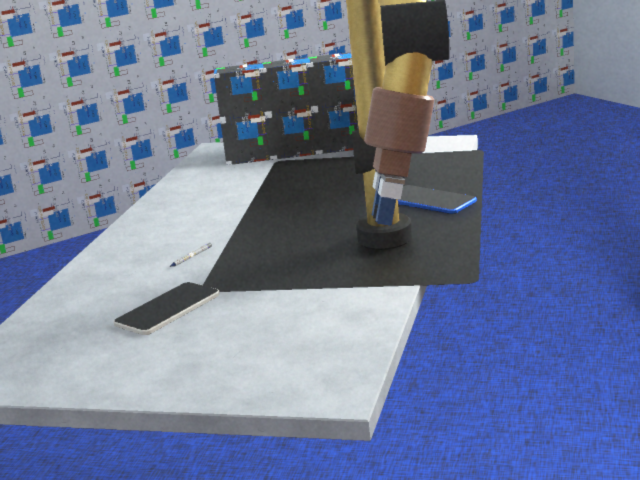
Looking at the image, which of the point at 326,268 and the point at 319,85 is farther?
the point at 319,85

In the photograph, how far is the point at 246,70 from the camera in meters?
2.263

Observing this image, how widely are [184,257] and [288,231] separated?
0.196 meters

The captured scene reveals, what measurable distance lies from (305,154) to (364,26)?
70.6cm

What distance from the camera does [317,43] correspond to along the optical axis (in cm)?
511.5

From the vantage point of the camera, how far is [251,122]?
90.65 inches

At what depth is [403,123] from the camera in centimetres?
128.3

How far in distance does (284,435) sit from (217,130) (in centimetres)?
370.4

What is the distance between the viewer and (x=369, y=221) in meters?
1.823

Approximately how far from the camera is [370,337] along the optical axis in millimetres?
1523

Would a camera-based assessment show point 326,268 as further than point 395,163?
Yes

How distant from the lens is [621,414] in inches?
117.92

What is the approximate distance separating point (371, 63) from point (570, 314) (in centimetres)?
209.9

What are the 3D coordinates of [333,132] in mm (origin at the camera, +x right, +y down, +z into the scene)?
(28, -226, 2322)

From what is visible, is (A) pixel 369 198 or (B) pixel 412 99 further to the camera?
(A) pixel 369 198

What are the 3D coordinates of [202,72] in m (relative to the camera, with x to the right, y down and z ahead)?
(-0.516, -0.735, 4.850)

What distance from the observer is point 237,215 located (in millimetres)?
2037
